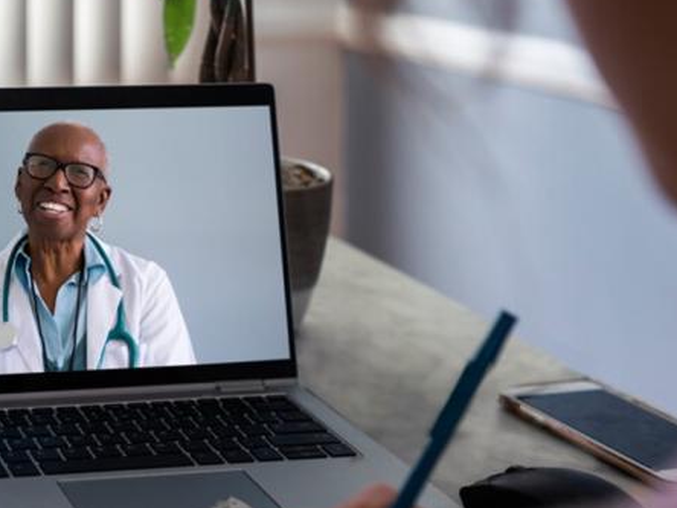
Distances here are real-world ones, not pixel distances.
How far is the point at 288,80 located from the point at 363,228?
392 mm

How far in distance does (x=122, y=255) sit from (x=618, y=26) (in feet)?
2.79

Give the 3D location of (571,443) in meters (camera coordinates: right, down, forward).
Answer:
(0.18, 0.15, 1.20)

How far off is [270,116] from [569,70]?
1462 millimetres

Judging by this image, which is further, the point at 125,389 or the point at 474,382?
the point at 125,389

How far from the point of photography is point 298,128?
349cm

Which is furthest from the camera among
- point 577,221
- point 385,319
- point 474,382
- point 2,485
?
point 577,221

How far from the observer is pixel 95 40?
3128mm

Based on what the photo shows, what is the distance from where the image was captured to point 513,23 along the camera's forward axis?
0.44 m

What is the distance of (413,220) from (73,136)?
7.03 ft

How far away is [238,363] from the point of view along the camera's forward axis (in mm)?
1234

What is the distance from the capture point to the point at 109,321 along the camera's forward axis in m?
1.19

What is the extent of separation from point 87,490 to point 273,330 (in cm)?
28

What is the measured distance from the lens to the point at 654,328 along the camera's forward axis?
2.59 m

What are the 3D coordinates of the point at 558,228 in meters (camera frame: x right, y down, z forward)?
(0.41, -0.05, 2.80)

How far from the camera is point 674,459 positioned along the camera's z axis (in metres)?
1.14

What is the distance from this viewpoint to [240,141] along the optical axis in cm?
129

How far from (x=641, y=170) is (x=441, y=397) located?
2.89 feet

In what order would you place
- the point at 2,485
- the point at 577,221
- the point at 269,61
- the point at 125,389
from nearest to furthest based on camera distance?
the point at 2,485 < the point at 125,389 < the point at 577,221 < the point at 269,61

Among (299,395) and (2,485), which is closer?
(2,485)

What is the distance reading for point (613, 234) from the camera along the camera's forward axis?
2.65 m

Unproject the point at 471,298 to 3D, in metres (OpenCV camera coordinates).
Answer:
(0.28, 0.09, 3.14)
